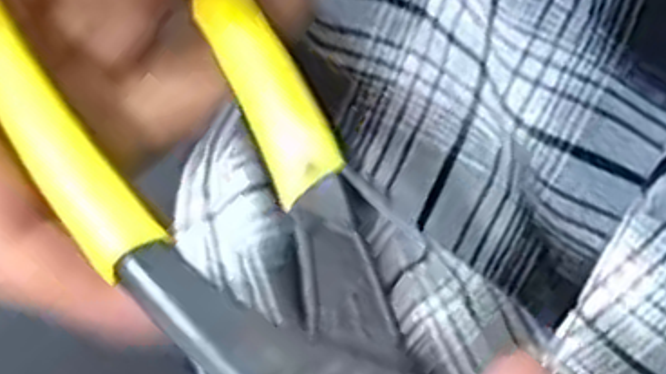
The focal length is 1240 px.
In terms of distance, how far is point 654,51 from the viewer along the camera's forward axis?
9.60 inches

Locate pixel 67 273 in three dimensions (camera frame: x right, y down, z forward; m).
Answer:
(-0.046, 0.015, 0.215)

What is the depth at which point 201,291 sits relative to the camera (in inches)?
7.55

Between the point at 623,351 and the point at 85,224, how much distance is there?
0.129 meters

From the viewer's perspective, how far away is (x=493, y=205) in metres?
0.294

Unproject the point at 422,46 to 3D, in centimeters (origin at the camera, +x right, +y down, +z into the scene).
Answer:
(2.1, -3.2, 28.2)

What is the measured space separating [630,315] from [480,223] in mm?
44

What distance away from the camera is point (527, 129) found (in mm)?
264

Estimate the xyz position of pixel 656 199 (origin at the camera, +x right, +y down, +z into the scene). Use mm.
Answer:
(67, 3, 257)

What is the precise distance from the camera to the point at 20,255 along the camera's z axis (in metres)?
0.212

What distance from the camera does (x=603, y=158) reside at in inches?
10.31

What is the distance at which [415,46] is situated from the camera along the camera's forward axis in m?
0.283

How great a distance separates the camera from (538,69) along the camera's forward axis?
0.257 m

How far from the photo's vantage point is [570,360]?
11.17 inches
